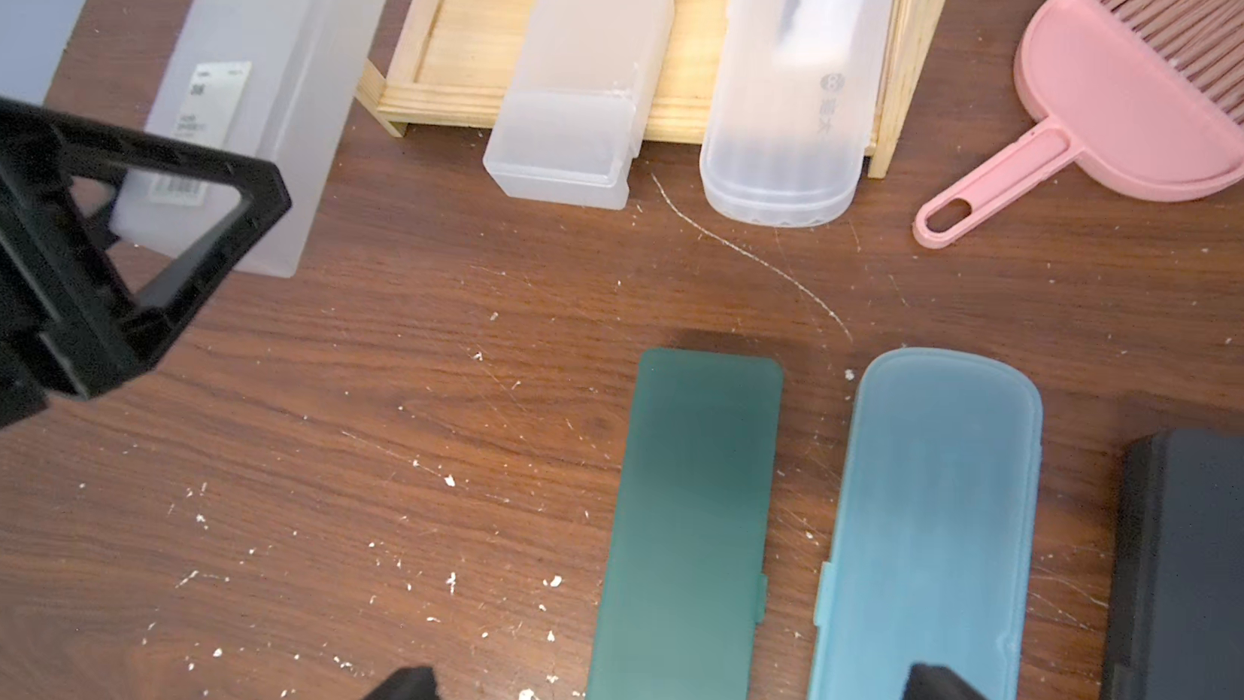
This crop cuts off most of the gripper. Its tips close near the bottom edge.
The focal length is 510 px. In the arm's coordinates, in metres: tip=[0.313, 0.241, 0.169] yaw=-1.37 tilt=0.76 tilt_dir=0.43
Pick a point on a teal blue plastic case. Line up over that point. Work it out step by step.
Teal blue plastic case: at (925, 572)
Spot straight below the gripper: (711, 621)
Gap right in the picture ≈ 0.091 m
Gap up in the picture ≈ 0.019 m
Picture right, in the arm's axes = (cos(yaw), sin(yaw)) = (cos(-1.37), sin(-1.37)) = (0.199, -0.980)
Picture up, in the arm's axes = (-sin(yaw), cos(yaw)) = (0.980, 0.199)
Move = gap right * picture right + gap up * picture up = 0.091 * (0.199, -0.980) + 0.019 * (0.980, 0.199) = (0.037, -0.085) m
Target = tip + move = (0.313, 0.241) + (0.037, -0.085) = (0.350, 0.156) m
Distance to move = sqrt(0.037^2 + (-0.085)^2) = 0.093 m
Already lined up (within 0.02 m)? 0.093 >= 0.02, so no
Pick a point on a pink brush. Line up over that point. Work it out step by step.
Pink brush: at (1181, 67)
Spot straight below the gripper: (711, 621)
Gap right in the picture ≈ 0.235 m
Gap up in the picture ≈ 0.243 m
Picture right, in the arm's axes = (cos(yaw), sin(yaw)) = (cos(-1.37), sin(-1.37)) = (0.199, -0.980)
Picture up, in the arm's axes = (-sin(yaw), cos(yaw)) = (0.980, 0.199)
Move = gap right * picture right + gap up * picture up = 0.235 * (0.199, -0.980) + 0.243 * (0.980, 0.199) = (0.285, -0.182) m
Target = tip + move = (0.313, 0.241) + (0.285, -0.182) = (0.598, 0.059) m
Distance to move = sqrt(0.285^2 + (-0.182)^2) = 0.338 m
Already lined up (within 0.02 m)? 0.338 >= 0.02, so no
